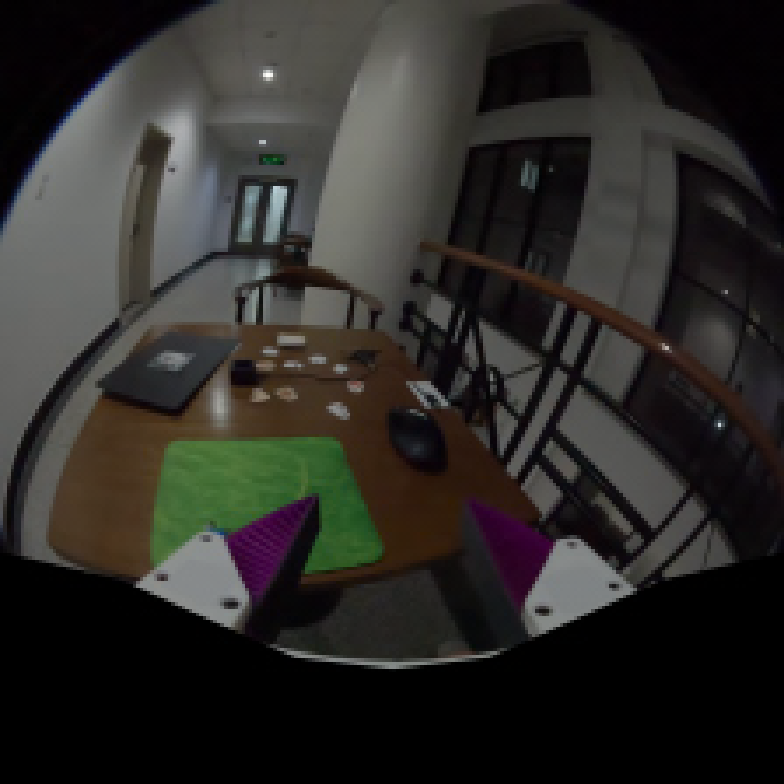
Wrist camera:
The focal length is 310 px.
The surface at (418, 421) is 5.6 centimeters above the table.
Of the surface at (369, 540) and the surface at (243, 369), the surface at (369, 540) is lower.
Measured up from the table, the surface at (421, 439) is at 3.9 centimeters.
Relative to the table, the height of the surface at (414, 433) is 4.3 centimeters.
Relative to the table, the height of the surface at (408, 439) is 3.3 centimeters.
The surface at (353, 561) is 0.0 centimeters above the table.
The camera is 28.9 centimeters above the table.
